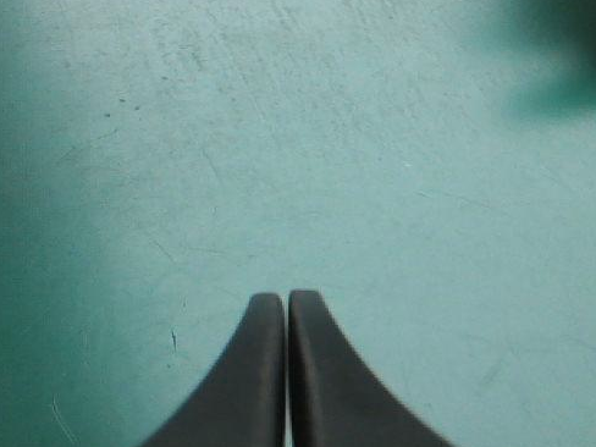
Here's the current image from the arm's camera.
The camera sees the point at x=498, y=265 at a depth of 31.2 cm.
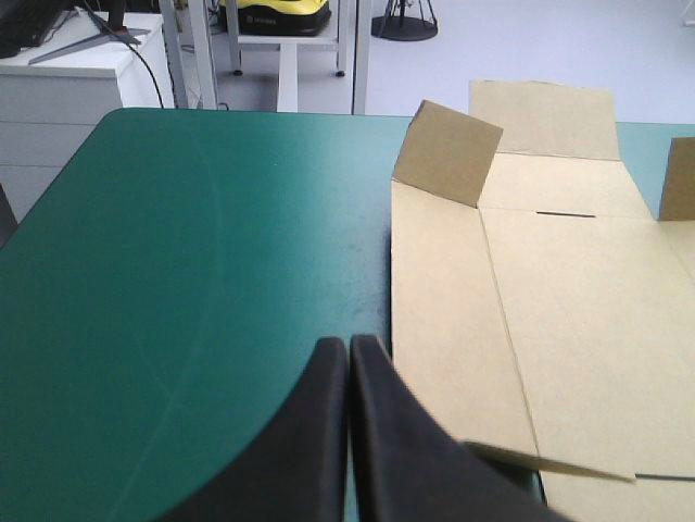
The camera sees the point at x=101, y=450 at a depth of 33.3 cm.
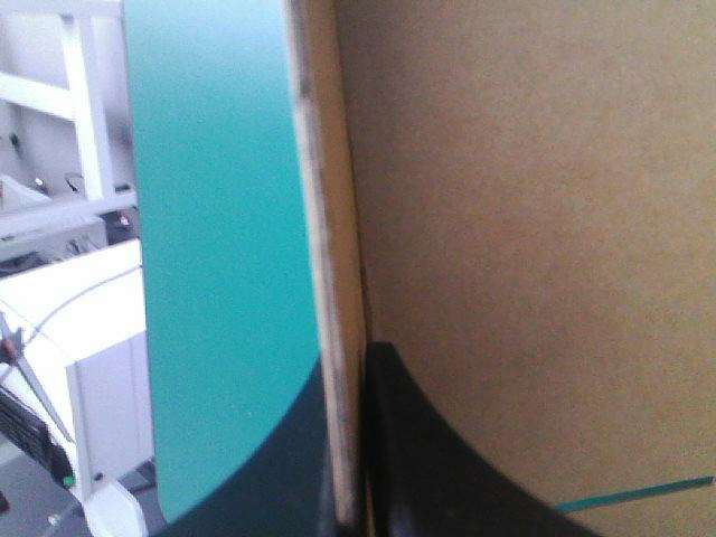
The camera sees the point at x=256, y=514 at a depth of 6.2 cm.
